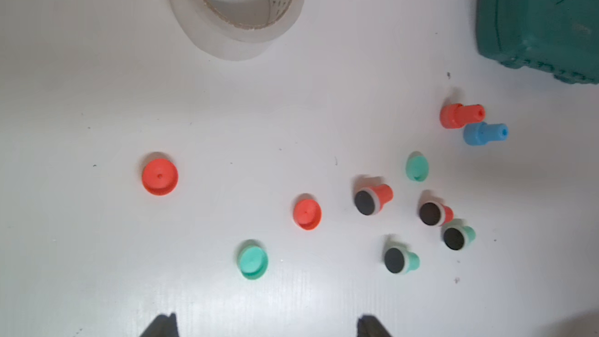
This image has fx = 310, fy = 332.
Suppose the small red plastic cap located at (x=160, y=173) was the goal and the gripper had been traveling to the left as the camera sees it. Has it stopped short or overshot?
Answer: stopped short
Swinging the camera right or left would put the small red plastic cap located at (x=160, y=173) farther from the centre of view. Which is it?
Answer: right
